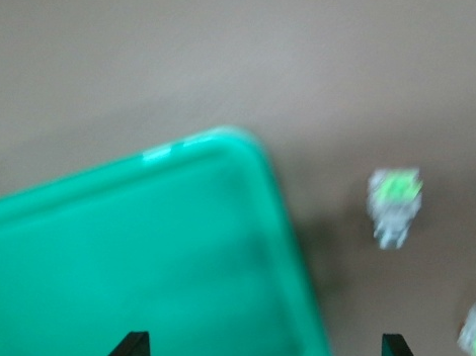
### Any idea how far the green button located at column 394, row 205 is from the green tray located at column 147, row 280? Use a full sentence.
The actual distance between the green button located at column 394, row 205 and the green tray located at column 147, row 280 is close to 23.9 centimetres.

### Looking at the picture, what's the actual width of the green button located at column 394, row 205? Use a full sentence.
The width of the green button located at column 394, row 205 is 4.6 centimetres.

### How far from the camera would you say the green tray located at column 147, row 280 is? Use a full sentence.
The green tray located at column 147, row 280 sits 37.1 centimetres from the camera.

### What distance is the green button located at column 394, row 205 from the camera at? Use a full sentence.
From the lens, the green button located at column 394, row 205 is about 34.5 centimetres away.

